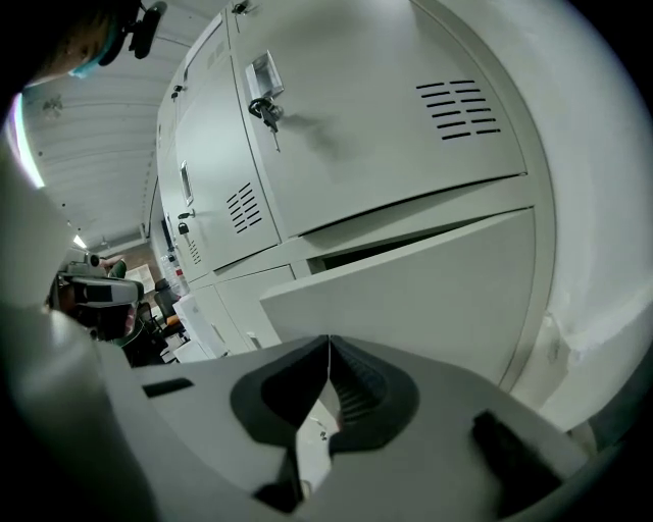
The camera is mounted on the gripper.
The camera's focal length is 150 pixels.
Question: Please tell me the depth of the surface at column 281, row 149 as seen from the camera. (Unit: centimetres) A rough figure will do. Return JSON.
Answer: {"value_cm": 14}

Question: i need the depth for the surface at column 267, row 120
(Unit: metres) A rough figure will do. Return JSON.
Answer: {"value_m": 0.10}

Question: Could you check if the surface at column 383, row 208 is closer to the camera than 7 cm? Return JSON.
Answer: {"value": false}

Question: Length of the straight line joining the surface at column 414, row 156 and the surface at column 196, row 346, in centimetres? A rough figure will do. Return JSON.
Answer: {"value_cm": 224}

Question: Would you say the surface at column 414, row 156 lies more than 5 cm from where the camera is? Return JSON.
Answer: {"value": true}

